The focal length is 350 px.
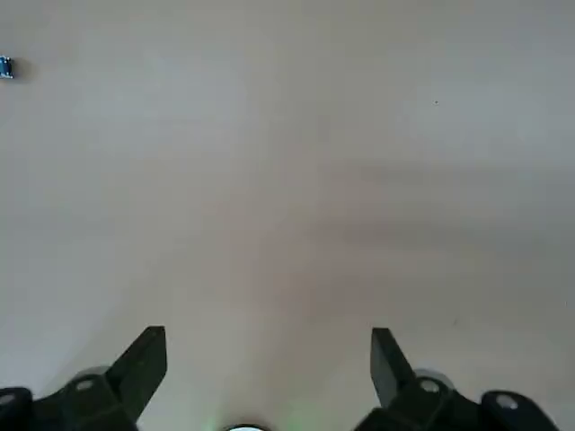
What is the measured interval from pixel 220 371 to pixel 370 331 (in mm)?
297

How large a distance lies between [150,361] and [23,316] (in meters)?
0.693

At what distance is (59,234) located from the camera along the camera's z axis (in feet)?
1.983

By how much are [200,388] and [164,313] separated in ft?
0.561

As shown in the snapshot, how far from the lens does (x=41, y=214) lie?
0.596 metres

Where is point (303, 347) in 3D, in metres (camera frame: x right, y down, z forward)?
(0.027, 0.239, 0.656)

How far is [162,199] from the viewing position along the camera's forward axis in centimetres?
58.9

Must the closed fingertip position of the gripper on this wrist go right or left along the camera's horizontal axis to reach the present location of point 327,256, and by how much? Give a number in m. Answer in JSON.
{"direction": "right", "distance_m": 0.076}

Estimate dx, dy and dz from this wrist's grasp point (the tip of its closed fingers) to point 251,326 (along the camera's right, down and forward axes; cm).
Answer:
(-6.2, 14.6, 49.0)

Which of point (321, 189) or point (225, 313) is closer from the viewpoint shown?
point (321, 189)

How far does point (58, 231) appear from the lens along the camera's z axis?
1.978ft

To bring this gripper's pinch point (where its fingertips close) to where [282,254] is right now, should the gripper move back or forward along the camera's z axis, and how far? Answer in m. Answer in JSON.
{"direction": "forward", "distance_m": 0.456}

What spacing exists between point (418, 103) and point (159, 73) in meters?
0.410

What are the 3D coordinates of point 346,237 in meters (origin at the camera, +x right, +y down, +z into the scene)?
(0.099, 0.029, 0.605)

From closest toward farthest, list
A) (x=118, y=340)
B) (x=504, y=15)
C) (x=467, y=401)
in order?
(x=467, y=401)
(x=504, y=15)
(x=118, y=340)

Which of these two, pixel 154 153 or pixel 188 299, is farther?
pixel 188 299

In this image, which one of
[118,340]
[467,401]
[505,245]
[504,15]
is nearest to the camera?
[467,401]

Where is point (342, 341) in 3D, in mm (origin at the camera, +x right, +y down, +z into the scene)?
(101, 228, 653)

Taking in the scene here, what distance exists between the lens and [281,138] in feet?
1.853

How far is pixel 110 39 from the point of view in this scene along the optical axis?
1.740ft

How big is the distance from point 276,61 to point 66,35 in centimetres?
32.3

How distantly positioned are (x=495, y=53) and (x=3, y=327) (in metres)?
0.976

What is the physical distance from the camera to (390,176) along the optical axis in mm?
579

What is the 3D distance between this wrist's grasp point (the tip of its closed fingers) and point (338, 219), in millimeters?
454

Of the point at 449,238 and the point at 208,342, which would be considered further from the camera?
the point at 208,342

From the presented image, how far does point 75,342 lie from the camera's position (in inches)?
25.81

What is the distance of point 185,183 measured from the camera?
0.583m
